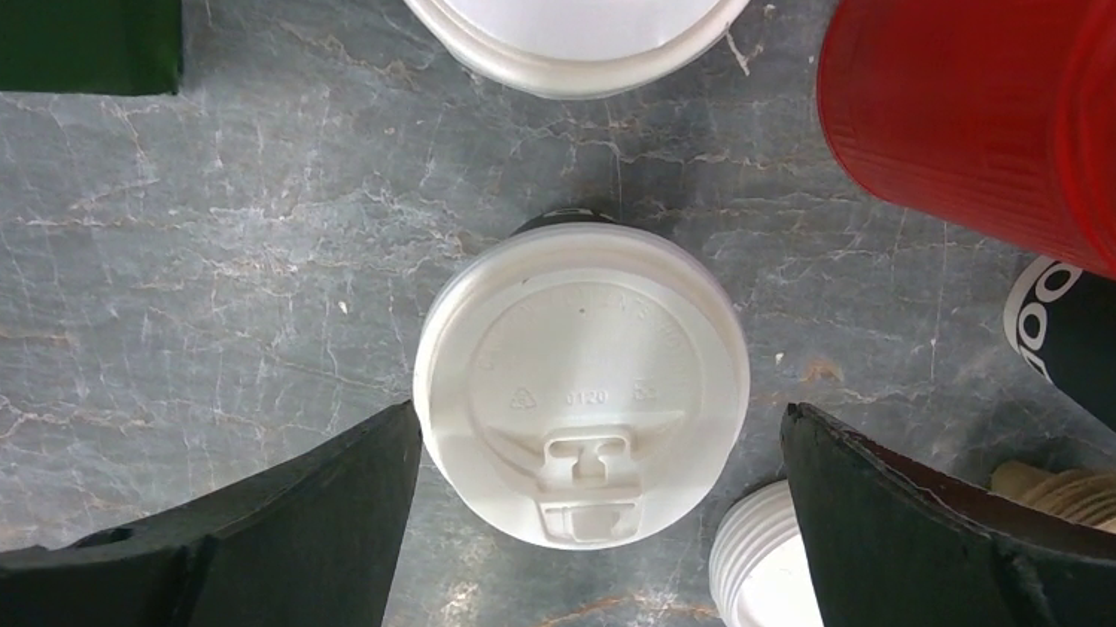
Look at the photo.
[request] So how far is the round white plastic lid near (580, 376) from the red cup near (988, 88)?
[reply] 11.8 centimetres.
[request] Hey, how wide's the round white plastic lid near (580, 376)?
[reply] 8.5 centimetres.
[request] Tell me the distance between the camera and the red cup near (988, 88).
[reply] 15.0 centimetres.
